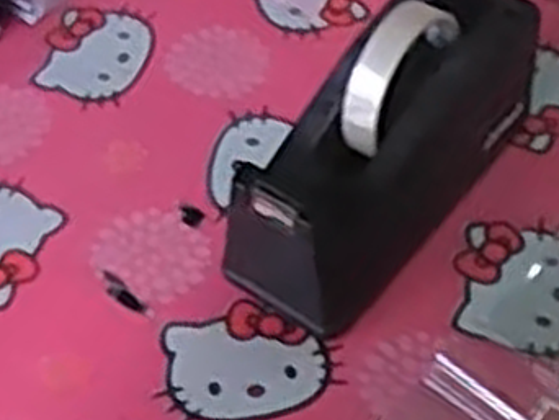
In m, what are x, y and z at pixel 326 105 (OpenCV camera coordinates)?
(0.025, -0.055, 0.652)

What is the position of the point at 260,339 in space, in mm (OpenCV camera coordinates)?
(-10, 69, 664)

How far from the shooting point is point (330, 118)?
650 millimetres

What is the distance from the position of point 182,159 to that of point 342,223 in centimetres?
15.7

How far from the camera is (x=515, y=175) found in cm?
71.9

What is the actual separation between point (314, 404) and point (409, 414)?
0.158 ft

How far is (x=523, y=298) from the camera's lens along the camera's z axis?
668 millimetres

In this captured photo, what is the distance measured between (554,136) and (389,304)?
0.514ft

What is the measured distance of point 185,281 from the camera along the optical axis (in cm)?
69.0

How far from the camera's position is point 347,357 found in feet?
2.13

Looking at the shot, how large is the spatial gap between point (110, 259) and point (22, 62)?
0.18m

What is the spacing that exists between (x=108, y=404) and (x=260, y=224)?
12.5cm

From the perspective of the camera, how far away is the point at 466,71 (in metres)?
0.66

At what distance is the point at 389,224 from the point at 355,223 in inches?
1.28

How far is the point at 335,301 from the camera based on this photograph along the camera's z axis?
2.114ft

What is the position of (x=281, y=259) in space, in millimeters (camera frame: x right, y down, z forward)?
(1, 24, 610)

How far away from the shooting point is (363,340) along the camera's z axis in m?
0.66

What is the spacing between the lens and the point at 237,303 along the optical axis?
67.9 centimetres
